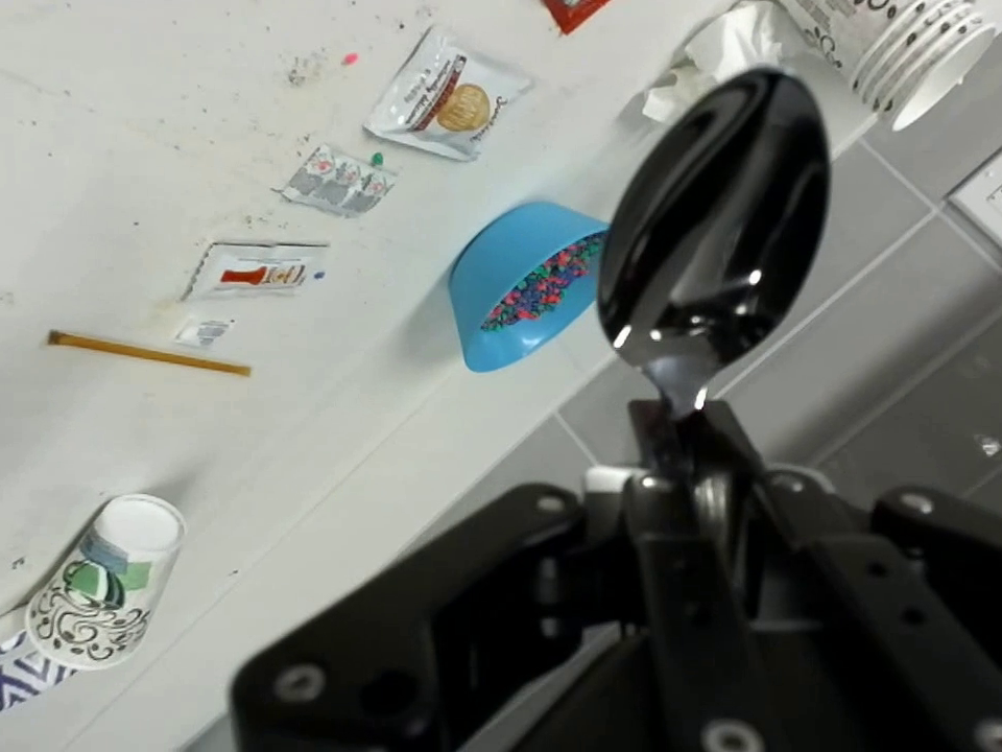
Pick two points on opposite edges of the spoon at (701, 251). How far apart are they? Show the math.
Actual size ≈ 6.0 cm
Edges: (614, 348), (821, 119)
Apparent size = √((821 − 614)² + (348 − 119)²) = 309 px
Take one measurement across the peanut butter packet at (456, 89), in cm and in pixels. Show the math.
Actual size ≈ 6.5 cm
Edges: (419, 148), (479, 54)
Apparent size = √((479 − 419)² + (148 − 54)²) = 112 px
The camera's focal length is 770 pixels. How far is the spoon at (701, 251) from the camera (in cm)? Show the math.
Depth = focal length × actual size / apparent size = 770 × 6.0 / 309 = 15.0 cm
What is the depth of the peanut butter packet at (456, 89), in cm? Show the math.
Depth = focal length × actual size / apparent size = 770 × 6.5 / 112 = 44.7 cm
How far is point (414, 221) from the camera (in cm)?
54.0
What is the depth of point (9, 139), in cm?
30.1
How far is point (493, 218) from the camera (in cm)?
61.0
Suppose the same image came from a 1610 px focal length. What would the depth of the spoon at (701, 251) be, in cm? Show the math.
Depth = focal length × actual size / apparent size = 1610 × 6.0 / 309 = 31.3 cm
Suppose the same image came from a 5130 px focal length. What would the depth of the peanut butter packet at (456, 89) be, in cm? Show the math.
Depth = focal length × actual size / apparent size = 5130 × 6.5 / 112 = 297.7 cm
